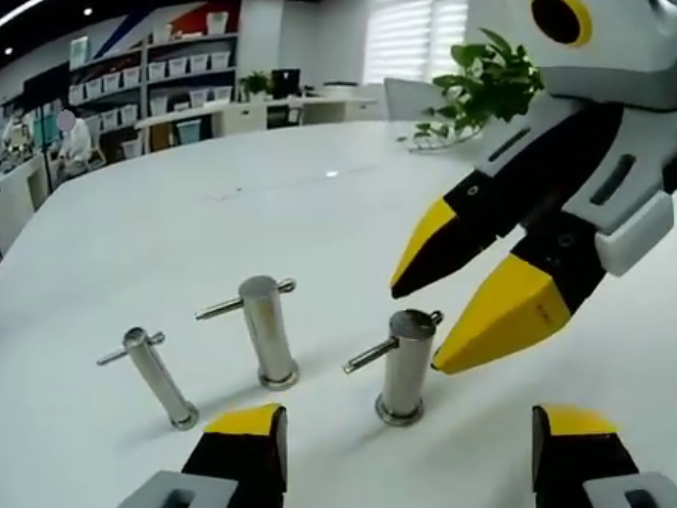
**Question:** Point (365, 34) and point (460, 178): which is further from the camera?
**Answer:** Point (365, 34), by depth.

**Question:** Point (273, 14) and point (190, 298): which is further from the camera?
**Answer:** Point (273, 14), by depth.

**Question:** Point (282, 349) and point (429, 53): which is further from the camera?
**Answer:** Point (429, 53), by depth.

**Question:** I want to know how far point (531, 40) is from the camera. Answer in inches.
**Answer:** 3.8 inches or so.

